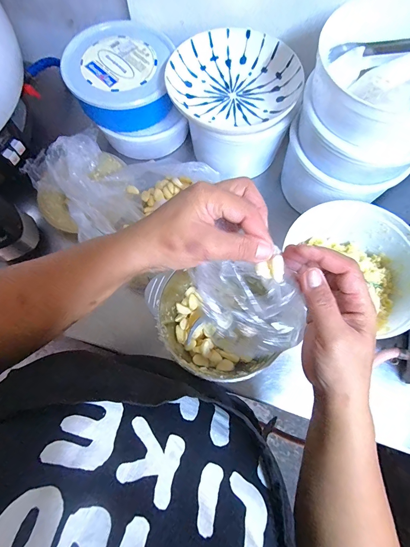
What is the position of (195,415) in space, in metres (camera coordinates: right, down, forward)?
(-0.008, 0.116, 0.234)

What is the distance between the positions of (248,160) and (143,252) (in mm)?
413

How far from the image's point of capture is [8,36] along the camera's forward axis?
1.474 feet

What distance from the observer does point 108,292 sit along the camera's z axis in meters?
0.277

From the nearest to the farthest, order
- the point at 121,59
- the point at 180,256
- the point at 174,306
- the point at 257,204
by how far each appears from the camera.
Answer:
1. the point at 180,256
2. the point at 257,204
3. the point at 174,306
4. the point at 121,59

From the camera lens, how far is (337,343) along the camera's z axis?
226mm

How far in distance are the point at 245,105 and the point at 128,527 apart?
0.559m

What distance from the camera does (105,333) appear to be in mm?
558

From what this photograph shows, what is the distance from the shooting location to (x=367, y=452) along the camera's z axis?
0.247 m

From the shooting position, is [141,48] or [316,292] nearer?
[316,292]

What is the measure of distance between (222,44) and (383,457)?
4.406ft

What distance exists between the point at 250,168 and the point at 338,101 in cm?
22.8

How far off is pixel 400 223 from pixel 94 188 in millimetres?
480

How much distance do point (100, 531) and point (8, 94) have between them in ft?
1.949

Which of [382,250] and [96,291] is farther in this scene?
[382,250]

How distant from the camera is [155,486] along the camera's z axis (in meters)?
0.179

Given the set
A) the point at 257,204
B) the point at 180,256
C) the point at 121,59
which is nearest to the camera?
the point at 180,256

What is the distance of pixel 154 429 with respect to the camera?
0.208 metres

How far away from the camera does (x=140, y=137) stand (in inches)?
22.91

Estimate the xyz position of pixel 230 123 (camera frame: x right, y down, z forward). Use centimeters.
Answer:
(4.3, -25.2, 48.6)

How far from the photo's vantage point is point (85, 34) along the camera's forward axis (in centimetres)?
53.8

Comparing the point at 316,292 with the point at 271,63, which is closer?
the point at 316,292

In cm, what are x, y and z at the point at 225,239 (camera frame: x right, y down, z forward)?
(1.6, -2.7, 22.8)
